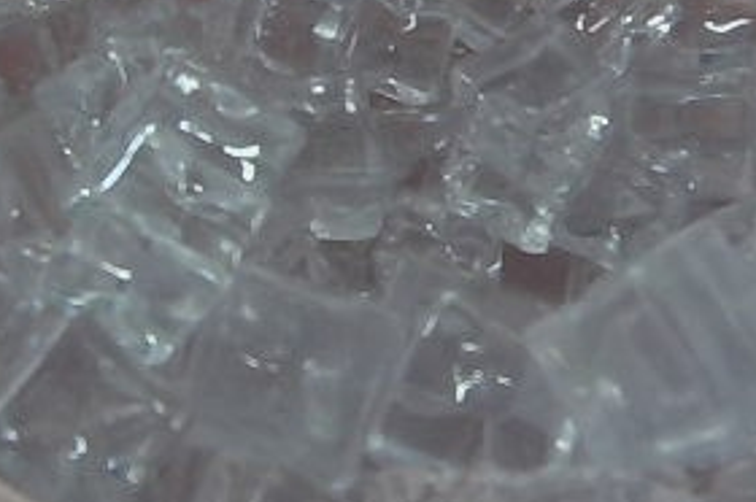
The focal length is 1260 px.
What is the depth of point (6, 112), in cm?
20.1
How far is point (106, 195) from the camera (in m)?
0.16
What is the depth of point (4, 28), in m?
0.20
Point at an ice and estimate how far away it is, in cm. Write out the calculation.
Position in the image: (295, 360)
Edge pixels: (196, 346), (373, 402)
Apparent size = sqrt((373 - 196)^2 + (402 - 346)^2) = 186 px
True size ≈ 2.3 cm
Depth = focal length * true size / apparent size = 1260 * 2.3 / 186 = 15.6 cm
